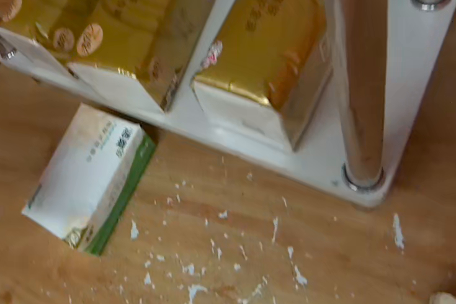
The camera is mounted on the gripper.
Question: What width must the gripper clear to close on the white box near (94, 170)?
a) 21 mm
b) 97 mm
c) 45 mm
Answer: b

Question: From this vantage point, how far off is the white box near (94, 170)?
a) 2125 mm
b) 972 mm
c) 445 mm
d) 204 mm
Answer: c

